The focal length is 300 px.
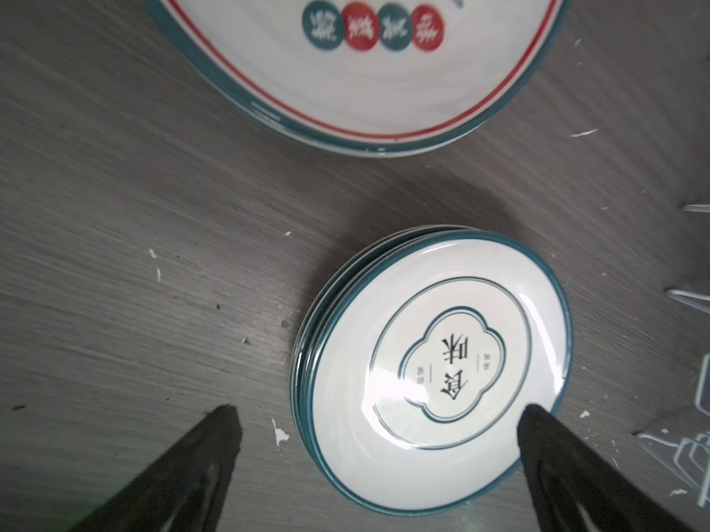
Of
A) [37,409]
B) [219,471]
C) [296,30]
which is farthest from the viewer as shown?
[37,409]

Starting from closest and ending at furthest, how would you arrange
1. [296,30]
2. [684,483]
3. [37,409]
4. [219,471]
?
[219,471] < [296,30] < [37,409] < [684,483]

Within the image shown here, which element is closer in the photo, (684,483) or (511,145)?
(511,145)

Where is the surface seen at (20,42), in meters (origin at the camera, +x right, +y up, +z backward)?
(-0.140, 0.088, -0.130)

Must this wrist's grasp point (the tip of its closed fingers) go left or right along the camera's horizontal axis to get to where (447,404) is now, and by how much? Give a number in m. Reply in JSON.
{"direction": "right", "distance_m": 0.052}

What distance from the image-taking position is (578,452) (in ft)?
0.231

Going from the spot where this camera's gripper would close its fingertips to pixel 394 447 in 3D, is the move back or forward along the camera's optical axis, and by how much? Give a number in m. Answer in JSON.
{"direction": "forward", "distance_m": 0.084}

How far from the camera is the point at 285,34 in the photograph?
0.119 m

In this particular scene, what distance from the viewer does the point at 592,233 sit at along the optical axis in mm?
227

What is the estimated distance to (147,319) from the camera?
16.7 centimetres

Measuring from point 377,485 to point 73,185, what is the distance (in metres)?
0.216

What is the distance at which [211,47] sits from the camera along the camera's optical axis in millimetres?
106

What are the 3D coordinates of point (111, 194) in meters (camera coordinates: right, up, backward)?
(-0.117, 0.033, -0.150)

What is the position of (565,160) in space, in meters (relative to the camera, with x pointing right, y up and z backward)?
(0.153, 0.072, -0.206)

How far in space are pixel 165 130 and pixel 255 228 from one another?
0.196ft

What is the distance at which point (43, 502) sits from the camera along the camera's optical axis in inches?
6.96

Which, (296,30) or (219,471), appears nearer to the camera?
(219,471)

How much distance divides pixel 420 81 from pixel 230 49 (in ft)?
0.259

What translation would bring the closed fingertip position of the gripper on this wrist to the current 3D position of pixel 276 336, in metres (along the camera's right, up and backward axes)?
(-0.053, 0.008, -0.089)

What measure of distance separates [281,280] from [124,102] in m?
0.108

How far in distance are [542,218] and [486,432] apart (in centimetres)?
14.7

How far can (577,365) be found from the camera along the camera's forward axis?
25.6cm

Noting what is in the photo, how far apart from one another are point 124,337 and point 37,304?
0.038m

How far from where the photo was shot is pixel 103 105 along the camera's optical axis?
0.464 ft

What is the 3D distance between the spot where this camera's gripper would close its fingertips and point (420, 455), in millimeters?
116

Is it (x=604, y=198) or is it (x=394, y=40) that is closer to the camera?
(x=394, y=40)

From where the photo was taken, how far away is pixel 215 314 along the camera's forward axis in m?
0.175
